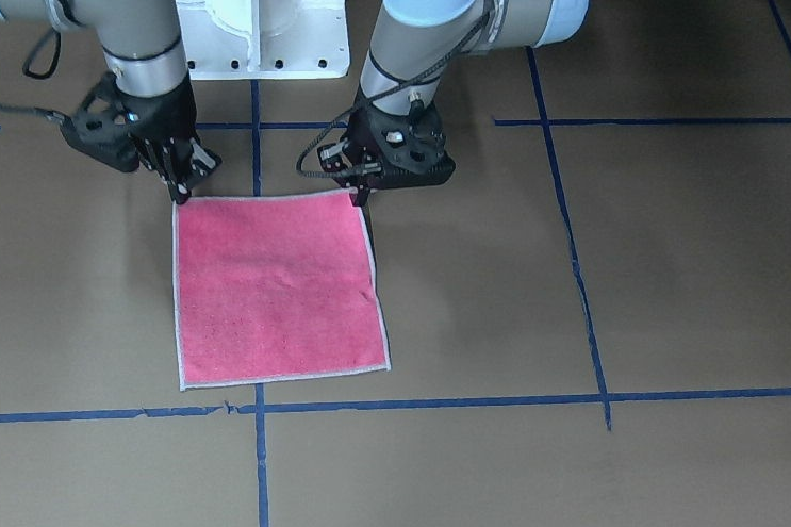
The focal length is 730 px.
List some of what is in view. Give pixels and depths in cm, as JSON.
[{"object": "pink towel with white edge", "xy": [276, 287], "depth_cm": 89.3}]
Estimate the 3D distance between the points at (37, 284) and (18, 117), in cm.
25.8
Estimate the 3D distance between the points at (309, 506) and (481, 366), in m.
0.262
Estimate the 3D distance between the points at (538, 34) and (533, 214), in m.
0.320
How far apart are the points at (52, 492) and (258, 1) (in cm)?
66.4
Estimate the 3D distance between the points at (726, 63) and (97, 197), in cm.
91.7
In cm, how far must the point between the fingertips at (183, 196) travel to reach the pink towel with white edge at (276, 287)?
15.4
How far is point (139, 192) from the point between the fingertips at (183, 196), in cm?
10.1
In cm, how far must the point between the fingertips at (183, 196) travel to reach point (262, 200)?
11.8
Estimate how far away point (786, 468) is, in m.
0.834
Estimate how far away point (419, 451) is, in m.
0.817
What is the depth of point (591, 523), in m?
0.797
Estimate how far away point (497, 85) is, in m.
1.044
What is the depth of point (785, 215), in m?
0.973
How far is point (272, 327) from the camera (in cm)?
87.0
